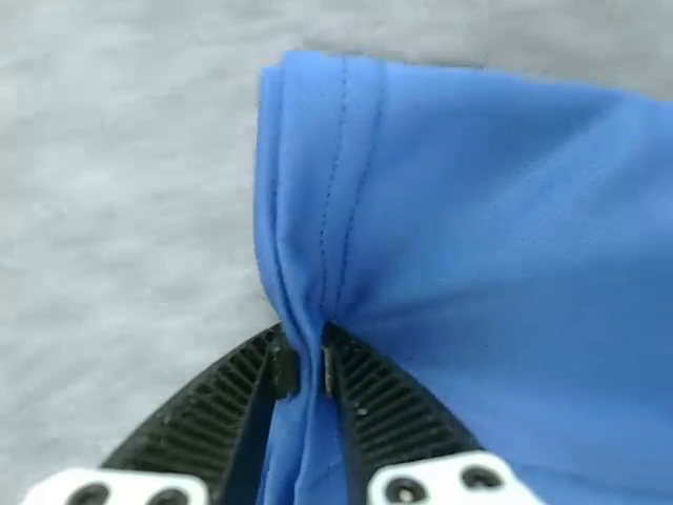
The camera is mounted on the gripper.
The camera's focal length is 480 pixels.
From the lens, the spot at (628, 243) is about 11.6 cm away.
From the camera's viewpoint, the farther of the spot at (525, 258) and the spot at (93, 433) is the spot at (93, 433).
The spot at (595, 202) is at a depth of 11.5 cm.
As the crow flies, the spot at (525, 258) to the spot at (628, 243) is 2.4 cm.
